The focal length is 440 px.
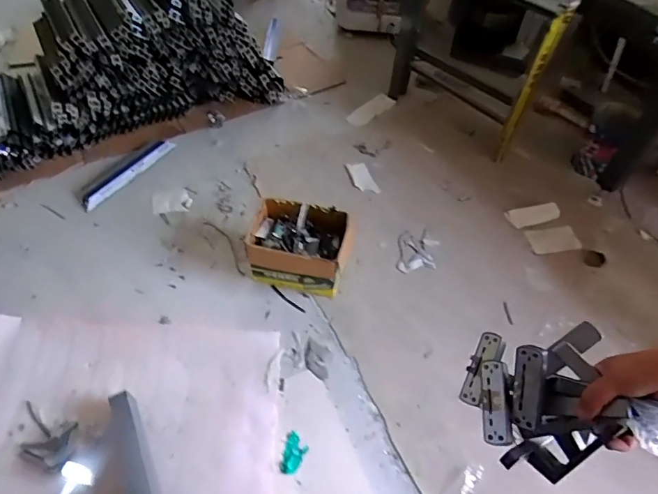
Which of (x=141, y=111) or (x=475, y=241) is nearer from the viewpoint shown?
(x=475, y=241)

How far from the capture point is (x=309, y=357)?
4.967 ft

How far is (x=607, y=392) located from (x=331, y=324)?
114.4cm

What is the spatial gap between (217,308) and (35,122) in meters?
1.257

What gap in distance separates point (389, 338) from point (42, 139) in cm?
180.3

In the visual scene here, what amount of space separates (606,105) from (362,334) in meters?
1.591

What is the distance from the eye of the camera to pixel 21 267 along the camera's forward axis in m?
1.702

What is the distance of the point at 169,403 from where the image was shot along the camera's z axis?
4.529ft

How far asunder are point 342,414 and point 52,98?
1.882m

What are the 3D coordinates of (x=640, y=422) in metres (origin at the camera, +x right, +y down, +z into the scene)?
(0.326, 0.184, 0.488)

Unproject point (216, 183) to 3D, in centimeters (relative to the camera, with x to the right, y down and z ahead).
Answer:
(-52.9, -29.9, 204.9)

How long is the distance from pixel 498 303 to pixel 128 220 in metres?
1.550

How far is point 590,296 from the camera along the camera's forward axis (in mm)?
1695

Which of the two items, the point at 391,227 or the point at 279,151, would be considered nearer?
the point at 391,227

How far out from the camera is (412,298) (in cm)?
172.5

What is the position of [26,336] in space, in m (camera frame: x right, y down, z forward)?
(-1.067, 0.316, 1.501)

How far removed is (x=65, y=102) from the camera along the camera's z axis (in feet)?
6.360

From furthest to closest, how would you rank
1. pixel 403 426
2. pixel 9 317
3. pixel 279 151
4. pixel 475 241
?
1. pixel 279 151
2. pixel 475 241
3. pixel 9 317
4. pixel 403 426

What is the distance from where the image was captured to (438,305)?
5.604 feet

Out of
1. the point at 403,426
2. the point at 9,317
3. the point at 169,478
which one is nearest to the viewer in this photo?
the point at 169,478

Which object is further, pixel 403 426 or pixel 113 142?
pixel 113 142

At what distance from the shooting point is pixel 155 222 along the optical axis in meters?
1.917

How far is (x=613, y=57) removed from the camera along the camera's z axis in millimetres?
2142
